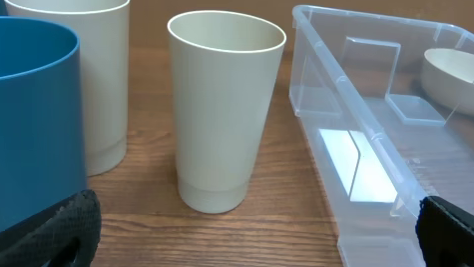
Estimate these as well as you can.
Input: What's the fingertip-to-target distance if the target is the container seen at (370,141) (cm)?
Output: Around 14.0 centimeters
Input: Estimate how far from the lens the bowl seen at (467,81) is. [cm]
Output: Around 44.1 centimeters
Input: does the tool need to go right to center on the bowl seen at (467,81)
Output: Yes
